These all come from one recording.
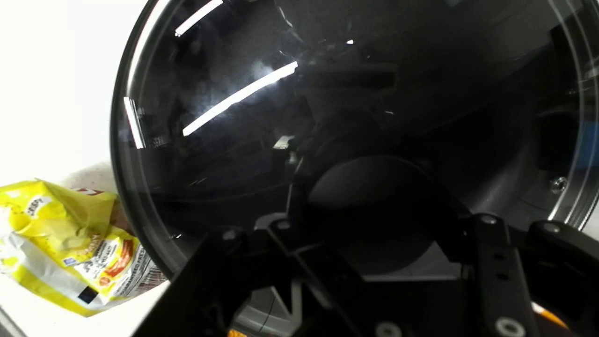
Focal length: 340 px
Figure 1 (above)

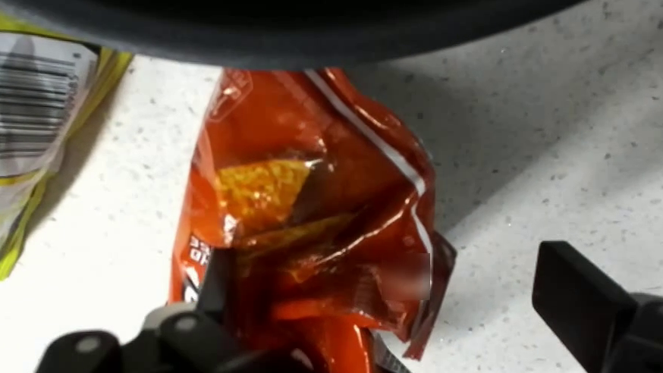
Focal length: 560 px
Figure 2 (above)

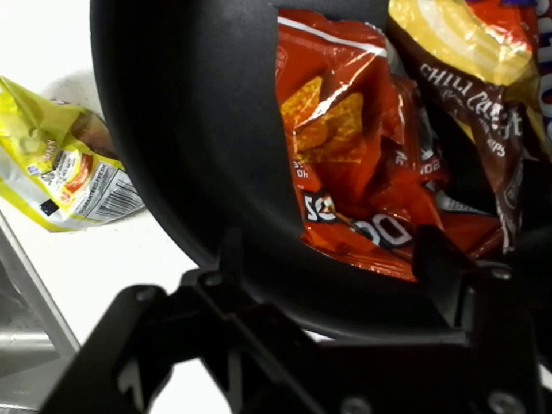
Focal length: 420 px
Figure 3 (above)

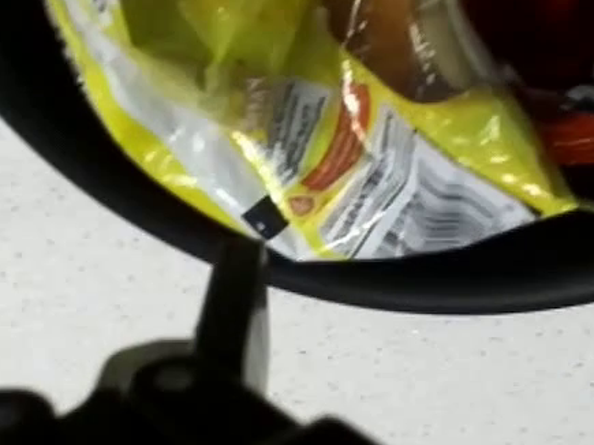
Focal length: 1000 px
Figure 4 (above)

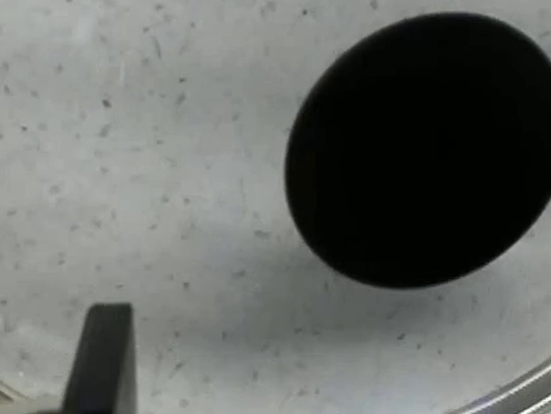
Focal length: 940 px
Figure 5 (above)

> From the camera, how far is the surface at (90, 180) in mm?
246
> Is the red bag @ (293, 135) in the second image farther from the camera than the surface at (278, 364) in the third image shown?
Yes.
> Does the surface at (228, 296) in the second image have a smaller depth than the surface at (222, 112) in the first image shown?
Yes.
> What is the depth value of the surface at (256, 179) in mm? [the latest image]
257
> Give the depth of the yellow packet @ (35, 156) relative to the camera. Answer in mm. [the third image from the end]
251
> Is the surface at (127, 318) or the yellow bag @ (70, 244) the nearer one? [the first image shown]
yellow bag @ (70, 244)
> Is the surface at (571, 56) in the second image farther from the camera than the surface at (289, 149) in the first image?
No.
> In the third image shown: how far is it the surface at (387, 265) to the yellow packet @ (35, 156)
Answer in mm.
215
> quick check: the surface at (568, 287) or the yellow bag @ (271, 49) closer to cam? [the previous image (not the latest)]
yellow bag @ (271, 49)
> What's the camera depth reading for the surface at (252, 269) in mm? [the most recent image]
269
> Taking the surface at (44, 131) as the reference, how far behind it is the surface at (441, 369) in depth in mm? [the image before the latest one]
131
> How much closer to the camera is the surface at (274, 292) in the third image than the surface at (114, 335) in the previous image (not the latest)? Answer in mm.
172
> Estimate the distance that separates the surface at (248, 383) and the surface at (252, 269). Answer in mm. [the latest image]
40
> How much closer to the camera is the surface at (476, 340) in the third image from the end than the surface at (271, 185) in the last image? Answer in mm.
167
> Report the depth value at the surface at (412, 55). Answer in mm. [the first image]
225
